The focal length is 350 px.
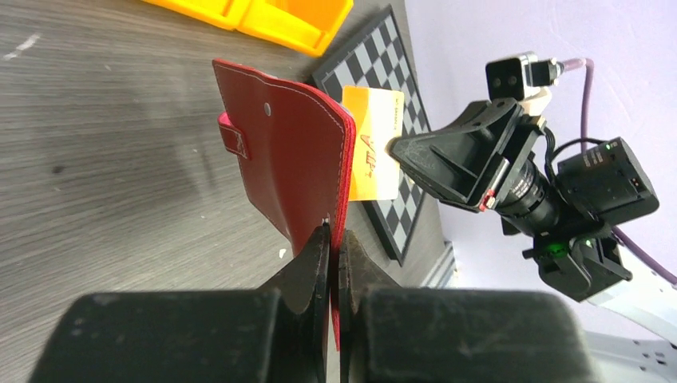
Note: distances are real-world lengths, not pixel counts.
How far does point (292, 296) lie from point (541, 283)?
0.831 m

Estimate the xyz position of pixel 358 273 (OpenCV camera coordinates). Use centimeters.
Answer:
(0.5, 2.1, 9.1)

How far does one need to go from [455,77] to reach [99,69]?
66.5 centimetres

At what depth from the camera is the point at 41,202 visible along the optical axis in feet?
0.619

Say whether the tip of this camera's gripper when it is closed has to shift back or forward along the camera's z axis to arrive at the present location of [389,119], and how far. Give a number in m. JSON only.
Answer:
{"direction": "forward", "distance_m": 0.117}

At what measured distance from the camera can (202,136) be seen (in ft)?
0.915

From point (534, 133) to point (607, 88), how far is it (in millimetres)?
468

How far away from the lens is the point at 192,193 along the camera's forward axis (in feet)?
0.875

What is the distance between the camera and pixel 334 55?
424 millimetres

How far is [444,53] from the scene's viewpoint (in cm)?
72.4

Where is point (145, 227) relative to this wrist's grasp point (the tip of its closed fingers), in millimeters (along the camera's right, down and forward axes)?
(-129, 5, 85)

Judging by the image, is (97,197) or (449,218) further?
(449,218)

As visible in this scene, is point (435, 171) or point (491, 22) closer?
point (435, 171)

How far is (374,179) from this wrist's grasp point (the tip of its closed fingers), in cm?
12.6

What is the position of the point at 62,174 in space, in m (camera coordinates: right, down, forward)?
(-0.160, -0.010, 0.197)

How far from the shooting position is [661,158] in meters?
0.595

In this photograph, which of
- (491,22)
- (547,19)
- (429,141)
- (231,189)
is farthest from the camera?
(491,22)

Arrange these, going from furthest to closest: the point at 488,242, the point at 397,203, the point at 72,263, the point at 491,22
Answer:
the point at 488,242, the point at 491,22, the point at 397,203, the point at 72,263

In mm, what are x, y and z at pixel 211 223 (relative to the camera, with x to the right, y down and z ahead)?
(-103, 25, 279)

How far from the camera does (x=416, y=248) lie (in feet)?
2.113

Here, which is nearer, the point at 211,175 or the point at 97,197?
the point at 97,197

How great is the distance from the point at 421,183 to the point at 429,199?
1.490 feet

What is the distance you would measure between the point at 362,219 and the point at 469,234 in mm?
425

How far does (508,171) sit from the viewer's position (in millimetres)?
284

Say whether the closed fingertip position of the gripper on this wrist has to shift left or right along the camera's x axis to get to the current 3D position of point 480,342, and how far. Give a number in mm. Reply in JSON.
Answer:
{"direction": "right", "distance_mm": 16}

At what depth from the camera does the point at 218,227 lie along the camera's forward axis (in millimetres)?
284

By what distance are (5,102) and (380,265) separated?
0.442m
